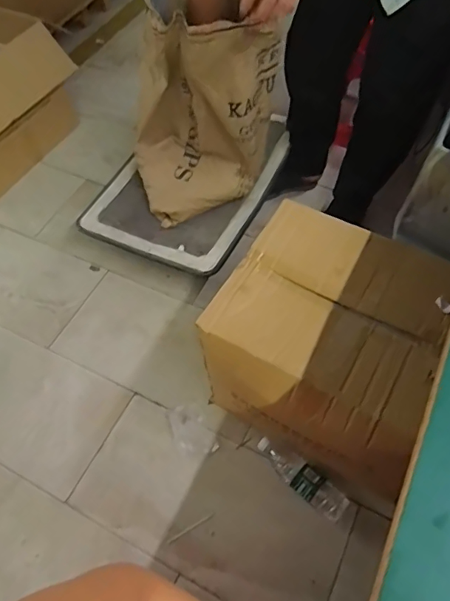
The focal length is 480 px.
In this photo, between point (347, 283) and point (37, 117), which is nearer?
point (347, 283)

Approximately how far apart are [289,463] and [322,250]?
0.495m

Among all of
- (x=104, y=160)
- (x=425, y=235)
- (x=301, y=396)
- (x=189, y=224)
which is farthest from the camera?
(x=104, y=160)

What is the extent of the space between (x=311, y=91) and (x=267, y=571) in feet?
3.998

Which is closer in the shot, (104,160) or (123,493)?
(123,493)

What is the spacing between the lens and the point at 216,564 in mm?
1038

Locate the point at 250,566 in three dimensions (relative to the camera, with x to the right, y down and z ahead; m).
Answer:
(0.053, 0.564, 1.031)

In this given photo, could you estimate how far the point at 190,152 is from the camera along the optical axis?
139.3 cm

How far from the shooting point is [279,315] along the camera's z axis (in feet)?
2.991

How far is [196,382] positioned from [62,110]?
1183 mm

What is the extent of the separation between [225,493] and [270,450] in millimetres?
142

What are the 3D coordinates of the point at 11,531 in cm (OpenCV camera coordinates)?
(-48.7, 52.7, 110.6)

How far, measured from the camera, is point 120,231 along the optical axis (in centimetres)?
138.7

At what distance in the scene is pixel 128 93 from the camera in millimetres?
2076

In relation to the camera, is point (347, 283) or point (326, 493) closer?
point (347, 283)

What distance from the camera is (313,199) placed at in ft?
5.334

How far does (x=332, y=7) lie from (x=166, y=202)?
0.664 metres

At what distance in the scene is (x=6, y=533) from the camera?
1104mm

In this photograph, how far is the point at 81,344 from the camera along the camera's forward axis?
137.5 cm

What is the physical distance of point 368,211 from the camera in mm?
1486

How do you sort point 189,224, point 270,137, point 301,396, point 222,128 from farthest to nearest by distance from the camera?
point 270,137 > point 189,224 > point 222,128 > point 301,396

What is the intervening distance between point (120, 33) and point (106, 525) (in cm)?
212.0

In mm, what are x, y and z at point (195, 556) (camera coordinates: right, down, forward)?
(-64, 552, 1049)
